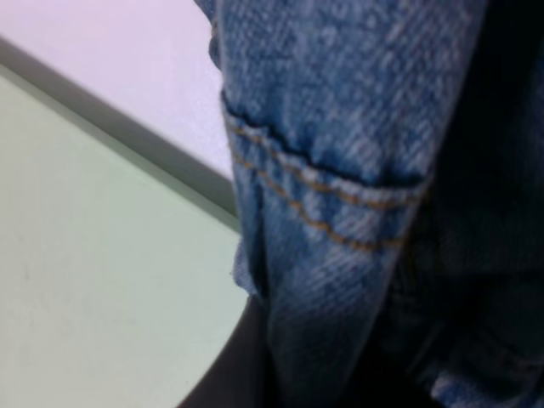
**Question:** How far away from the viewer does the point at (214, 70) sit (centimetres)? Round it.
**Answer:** 17

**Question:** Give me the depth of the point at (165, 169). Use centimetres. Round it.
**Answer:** 20

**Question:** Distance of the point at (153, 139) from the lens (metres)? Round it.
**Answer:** 0.20

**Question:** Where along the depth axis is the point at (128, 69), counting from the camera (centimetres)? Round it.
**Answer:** 19

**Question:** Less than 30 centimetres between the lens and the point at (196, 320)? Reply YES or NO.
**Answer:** YES

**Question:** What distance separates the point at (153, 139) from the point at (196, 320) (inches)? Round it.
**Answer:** 3

